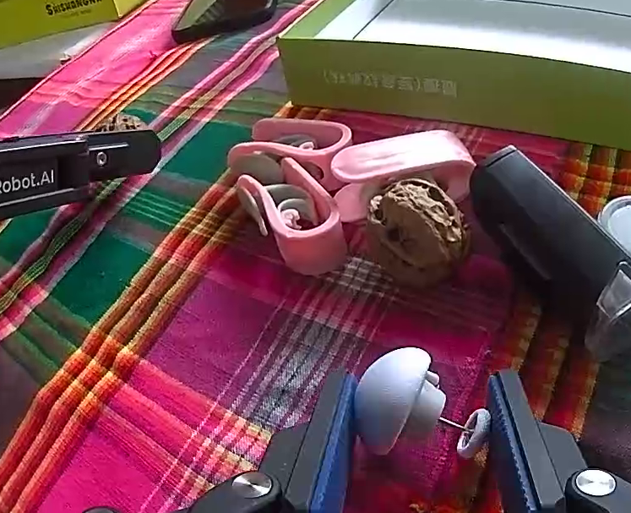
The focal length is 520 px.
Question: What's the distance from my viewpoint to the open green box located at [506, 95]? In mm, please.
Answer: 181 millimetres.

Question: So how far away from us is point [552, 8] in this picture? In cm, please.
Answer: 26.2 centimetres.

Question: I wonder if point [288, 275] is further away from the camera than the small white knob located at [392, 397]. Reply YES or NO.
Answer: YES.

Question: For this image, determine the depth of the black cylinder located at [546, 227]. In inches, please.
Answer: 5.0 inches.

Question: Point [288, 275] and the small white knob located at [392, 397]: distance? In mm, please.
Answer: 74 millimetres.

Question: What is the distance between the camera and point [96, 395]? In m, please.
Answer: 0.154 metres.

